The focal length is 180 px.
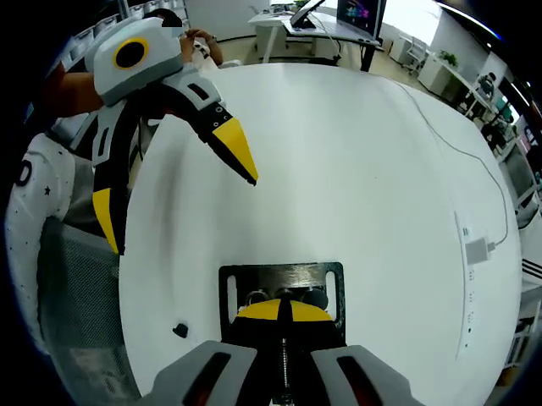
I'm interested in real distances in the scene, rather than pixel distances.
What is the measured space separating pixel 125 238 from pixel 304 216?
26.9cm

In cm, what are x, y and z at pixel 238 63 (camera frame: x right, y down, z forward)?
(-22.4, -84.2, 71.4)

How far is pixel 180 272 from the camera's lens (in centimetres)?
18.7

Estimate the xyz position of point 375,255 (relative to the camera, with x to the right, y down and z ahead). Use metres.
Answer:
(0.118, 0.049, 0.192)

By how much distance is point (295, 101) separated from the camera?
289 mm

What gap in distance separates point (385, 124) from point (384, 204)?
182 millimetres

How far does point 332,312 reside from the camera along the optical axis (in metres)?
0.168

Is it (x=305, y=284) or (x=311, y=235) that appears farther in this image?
(x=311, y=235)

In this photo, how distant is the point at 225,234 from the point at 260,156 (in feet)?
0.384

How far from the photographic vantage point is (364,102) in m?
0.296

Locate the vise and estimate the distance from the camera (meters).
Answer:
(282, 277), 0.144 meters

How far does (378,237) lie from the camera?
200mm

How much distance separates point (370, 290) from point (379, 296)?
0.054 ft

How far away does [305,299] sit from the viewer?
0.120 metres

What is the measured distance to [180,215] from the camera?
21.3cm

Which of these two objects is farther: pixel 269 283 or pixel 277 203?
pixel 277 203

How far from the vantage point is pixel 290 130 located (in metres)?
0.259
